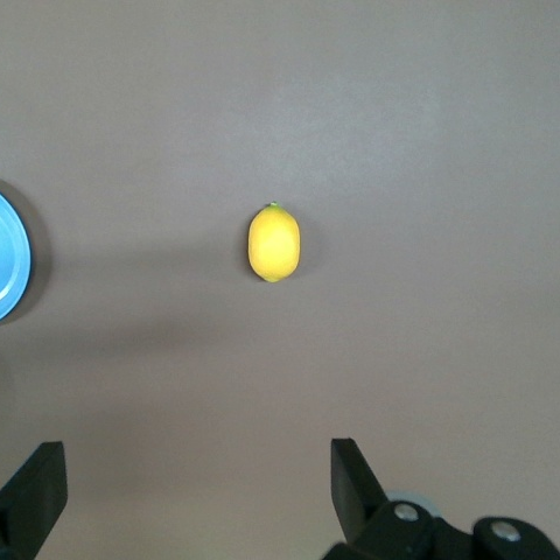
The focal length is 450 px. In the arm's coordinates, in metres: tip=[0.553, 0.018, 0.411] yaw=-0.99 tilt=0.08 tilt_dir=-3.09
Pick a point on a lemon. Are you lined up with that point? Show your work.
Lemon: pixel (274, 228)
Where the gripper would land: (229, 270)
Error right in the image ≈ 0.051 m
Error up in the image ≈ 0.056 m
Image right, in the arm's axes = (cos(yaw), sin(yaw)) = (cos(-0.99), sin(-0.99)) = (0.549, -0.836)
Image up, in the arm's axes = (-sin(yaw), cos(yaw)) = (0.836, 0.549)
Move = error right · image right + error up · image up = 0.051 · (0.549, -0.836) + 0.056 · (0.836, 0.549) = (0.075, -0.012) m
New position = tip + move = (0.553, 0.018) + (0.075, -0.012) = (0.628, 0.006) m
Distance to move = √(0.075² + (-0.012)²) = 0.076 m
Lined up (within 0.02 m)? 0.076 ≥ 0.02, so no
